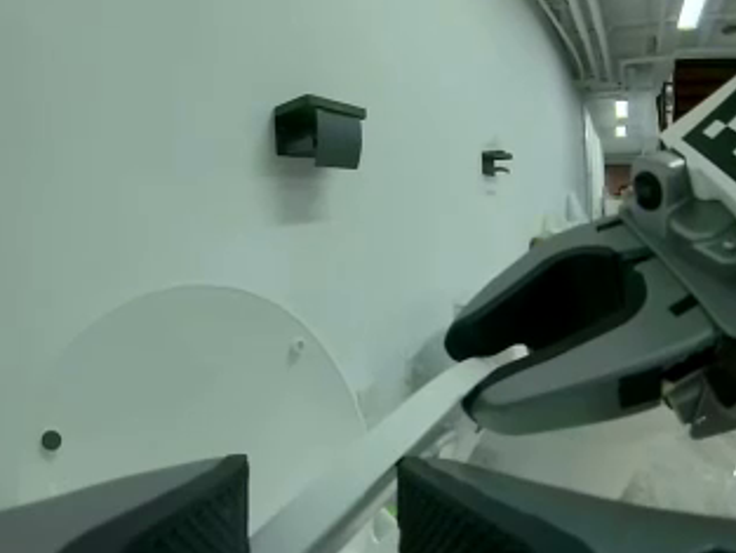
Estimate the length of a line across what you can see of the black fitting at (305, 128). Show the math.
True size ≈ 18.3 cm
Edge pixels: (274, 120), (360, 142)
Apparent size = √((360 - 274)² + (142 - 120)²) = 89 px
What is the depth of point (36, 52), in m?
0.372
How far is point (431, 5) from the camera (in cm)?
106.9
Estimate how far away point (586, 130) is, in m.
3.981
